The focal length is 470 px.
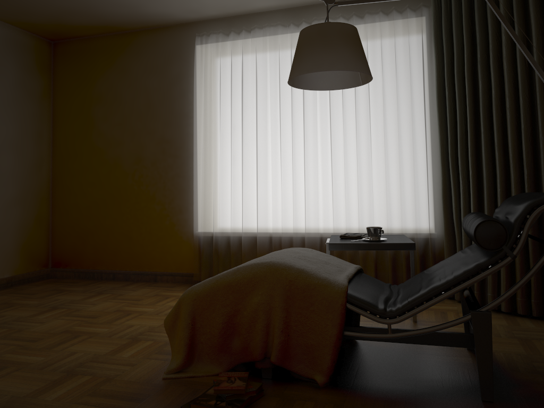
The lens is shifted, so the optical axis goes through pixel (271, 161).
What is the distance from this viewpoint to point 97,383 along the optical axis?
2067mm

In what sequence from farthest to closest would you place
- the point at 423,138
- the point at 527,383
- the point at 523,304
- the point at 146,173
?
the point at 146,173 > the point at 423,138 > the point at 523,304 > the point at 527,383

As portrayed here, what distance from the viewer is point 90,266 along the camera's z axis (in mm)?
4687

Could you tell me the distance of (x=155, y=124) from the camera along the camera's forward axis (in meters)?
4.55

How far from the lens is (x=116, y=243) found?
4613 millimetres

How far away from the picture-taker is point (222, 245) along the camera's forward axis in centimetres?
415

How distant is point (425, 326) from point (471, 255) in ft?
2.99

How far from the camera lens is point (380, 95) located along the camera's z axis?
151 inches

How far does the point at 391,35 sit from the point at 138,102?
2463mm

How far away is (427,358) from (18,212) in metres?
3.89

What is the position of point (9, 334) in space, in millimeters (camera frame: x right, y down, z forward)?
(-1587, 1046, 2834)

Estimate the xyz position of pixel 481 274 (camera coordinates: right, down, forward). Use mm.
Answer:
(835, 451, 1869)

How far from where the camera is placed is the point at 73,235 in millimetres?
4769

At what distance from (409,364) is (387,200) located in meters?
1.68

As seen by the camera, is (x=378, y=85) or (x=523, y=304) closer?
(x=523, y=304)

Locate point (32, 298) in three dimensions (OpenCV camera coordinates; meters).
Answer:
(-1.97, 1.12, 3.85)

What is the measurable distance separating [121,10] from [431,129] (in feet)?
9.36

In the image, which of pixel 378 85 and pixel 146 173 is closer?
pixel 378 85

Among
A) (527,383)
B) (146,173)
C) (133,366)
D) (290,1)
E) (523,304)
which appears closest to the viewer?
(527,383)

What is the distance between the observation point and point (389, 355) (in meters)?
2.35

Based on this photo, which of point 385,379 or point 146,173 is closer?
point 385,379

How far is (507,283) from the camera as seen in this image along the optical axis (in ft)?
9.99

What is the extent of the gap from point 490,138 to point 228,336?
2199 mm
